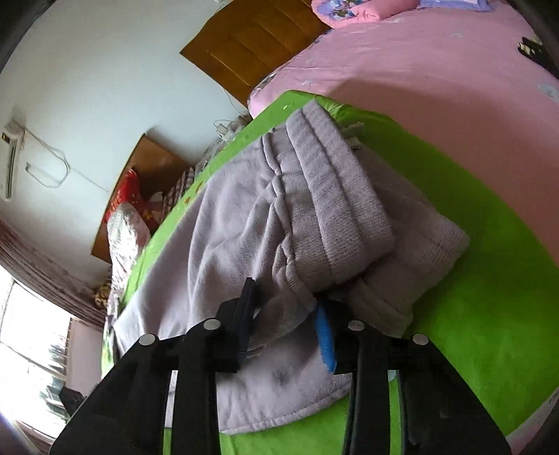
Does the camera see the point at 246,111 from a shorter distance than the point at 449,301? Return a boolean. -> false
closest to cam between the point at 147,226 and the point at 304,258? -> point at 304,258
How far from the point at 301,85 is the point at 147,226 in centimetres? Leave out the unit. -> 118.8
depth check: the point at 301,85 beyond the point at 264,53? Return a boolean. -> false
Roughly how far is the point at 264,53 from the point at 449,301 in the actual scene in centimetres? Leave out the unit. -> 144.3
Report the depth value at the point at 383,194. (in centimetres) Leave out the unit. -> 11.9
